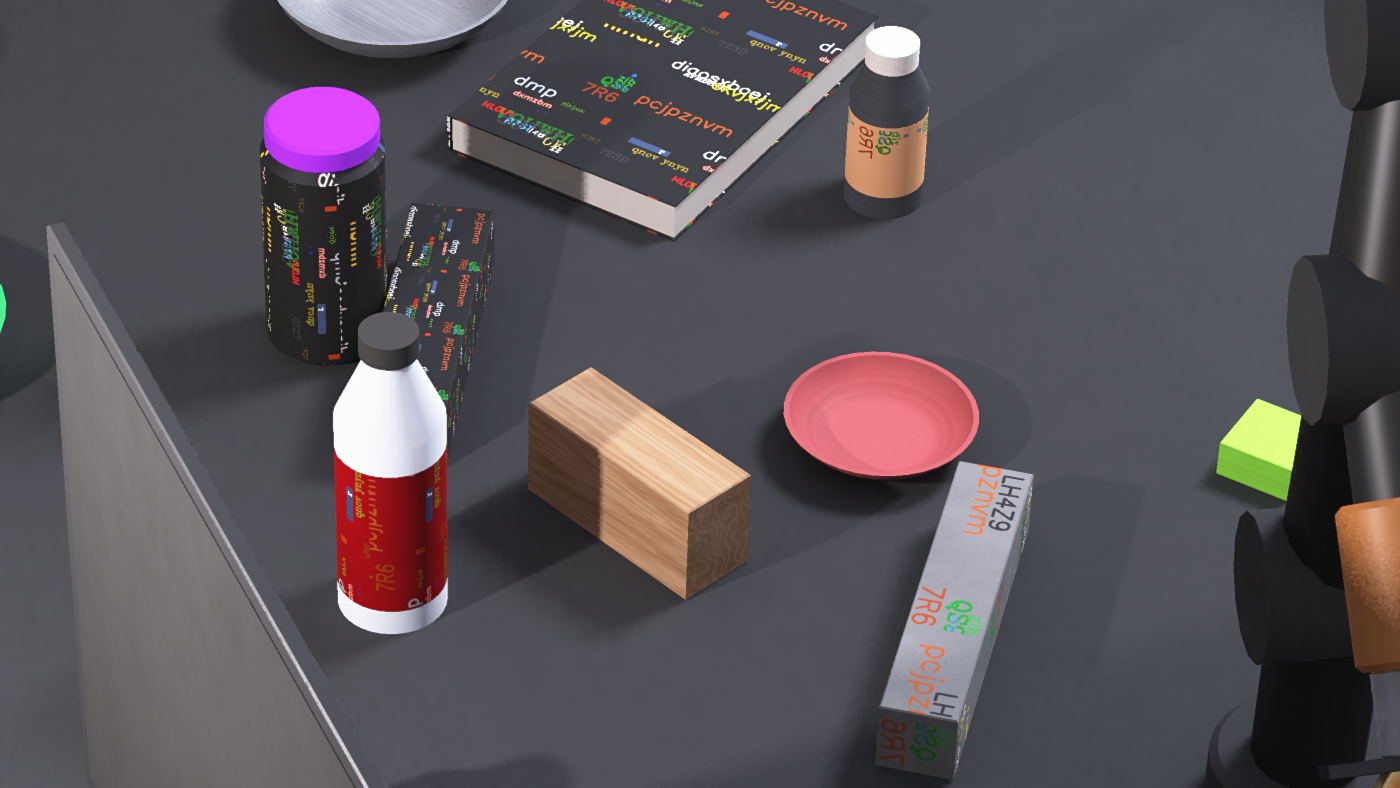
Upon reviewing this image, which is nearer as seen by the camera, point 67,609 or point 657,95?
point 67,609

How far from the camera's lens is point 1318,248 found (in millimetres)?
2722

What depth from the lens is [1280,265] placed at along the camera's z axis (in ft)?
8.887

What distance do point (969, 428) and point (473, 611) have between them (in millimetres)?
291

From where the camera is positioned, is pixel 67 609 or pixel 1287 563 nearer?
pixel 1287 563

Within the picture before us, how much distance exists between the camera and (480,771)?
2.373 meters

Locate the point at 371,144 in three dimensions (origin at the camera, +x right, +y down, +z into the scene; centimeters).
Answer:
(-17.2, -13.1, 253.8)

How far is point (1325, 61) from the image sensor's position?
9.396 ft

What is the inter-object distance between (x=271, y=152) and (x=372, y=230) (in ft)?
0.233

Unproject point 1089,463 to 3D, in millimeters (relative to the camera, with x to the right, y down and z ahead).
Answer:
(207, 37, 2570)

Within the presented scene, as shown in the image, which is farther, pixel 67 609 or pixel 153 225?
pixel 153 225

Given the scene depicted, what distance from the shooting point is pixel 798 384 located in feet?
8.473

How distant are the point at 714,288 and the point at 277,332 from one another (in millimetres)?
247

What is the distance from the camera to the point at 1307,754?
91.09 inches

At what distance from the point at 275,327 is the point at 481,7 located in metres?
0.335

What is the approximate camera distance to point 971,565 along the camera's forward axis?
244.2cm

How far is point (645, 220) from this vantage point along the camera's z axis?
2.716 metres
